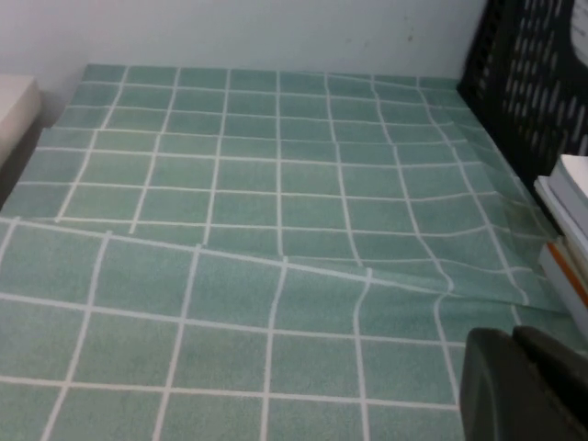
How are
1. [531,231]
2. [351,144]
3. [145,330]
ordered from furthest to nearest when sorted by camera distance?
[351,144] → [531,231] → [145,330]

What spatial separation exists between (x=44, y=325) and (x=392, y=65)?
422mm

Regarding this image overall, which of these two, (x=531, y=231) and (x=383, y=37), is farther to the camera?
(x=383, y=37)

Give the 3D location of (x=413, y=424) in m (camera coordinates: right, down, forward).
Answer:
(0.056, 0.095, 0.269)

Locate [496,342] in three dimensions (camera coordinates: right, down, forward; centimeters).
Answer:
(3.7, 2.2, 10.5)

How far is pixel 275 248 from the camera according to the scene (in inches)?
14.41

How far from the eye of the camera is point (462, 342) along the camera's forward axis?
1.020 feet

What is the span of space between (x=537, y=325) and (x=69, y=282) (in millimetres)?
262

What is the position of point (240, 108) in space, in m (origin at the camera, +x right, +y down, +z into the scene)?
(-0.050, -0.106, 0.506)

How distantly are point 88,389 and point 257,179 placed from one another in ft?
0.671

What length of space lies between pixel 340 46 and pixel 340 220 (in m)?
0.237

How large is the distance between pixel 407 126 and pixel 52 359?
35.6cm

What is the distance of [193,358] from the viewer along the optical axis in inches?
11.25

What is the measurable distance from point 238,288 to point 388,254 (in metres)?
0.111

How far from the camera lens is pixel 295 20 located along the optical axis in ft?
1.756

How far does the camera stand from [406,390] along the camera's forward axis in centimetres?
28.3

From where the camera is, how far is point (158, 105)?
499 mm

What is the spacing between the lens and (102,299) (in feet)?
0.979

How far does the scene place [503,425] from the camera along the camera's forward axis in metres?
0.080

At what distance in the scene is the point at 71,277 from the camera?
300mm

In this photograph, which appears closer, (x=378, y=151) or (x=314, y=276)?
(x=314, y=276)

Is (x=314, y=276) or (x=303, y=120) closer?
(x=314, y=276)

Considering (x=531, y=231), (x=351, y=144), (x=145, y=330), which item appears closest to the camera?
(x=145, y=330)
